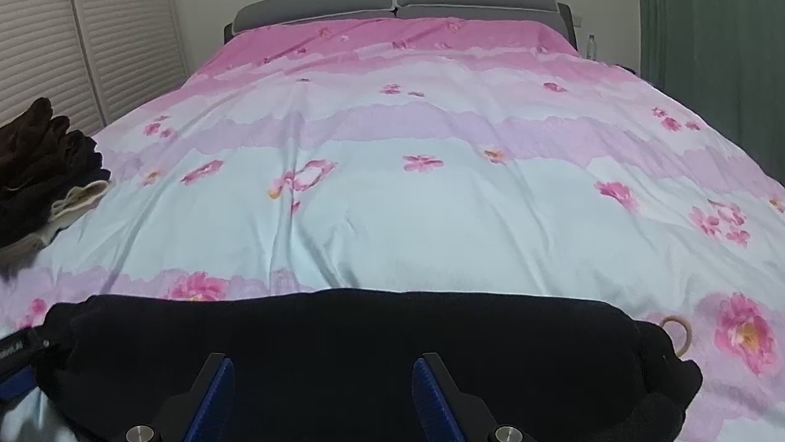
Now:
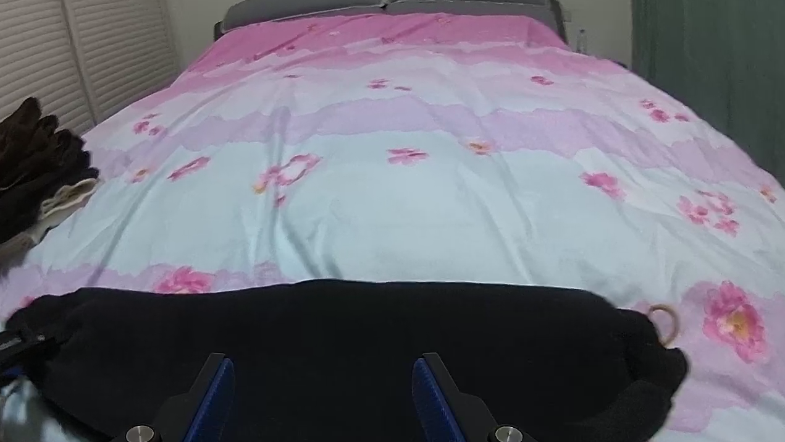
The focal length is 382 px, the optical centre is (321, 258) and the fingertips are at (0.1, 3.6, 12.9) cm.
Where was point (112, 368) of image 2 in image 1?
[126, 376]
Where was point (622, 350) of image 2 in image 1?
[637, 362]
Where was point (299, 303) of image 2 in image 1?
[310, 311]
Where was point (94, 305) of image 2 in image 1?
[105, 311]
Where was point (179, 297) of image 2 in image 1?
[192, 304]
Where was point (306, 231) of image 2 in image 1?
[322, 238]
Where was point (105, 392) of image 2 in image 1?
[119, 401]
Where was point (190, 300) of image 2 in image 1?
[203, 307]
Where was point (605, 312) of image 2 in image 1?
[619, 323]
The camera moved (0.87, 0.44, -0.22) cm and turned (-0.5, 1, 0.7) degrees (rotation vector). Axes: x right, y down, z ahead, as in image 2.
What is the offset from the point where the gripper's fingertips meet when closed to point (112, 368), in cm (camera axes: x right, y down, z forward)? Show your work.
In image 1: (126, 376)
Lens distortion: too large to triangulate
Depth by eye ≈ 23.1 cm
Right of the camera ≈ -14.7 cm
Down from the camera ≈ 7.7 cm
From the fingertips = (right, down, depth) − fingertips = (-14.7, 7.7, 23.1) − (0.1, 3.6, 12.9) = (-14.8, 4.1, 10.2) cm
Between the fingers? no
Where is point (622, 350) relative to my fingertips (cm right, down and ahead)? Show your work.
In image 1: (637, 362)
Lens distortion: too large to triangulate
Depth by eye ≈ 19.0 cm
Right of the camera ≈ 20.1 cm
Down from the camera ≈ 6.1 cm
From the fingertips = (right, down, depth) − fingertips = (20.1, 6.1, 19.0) − (0.1, 3.6, 12.9) = (20.0, 2.5, 6.1) cm
Between the fingers? no
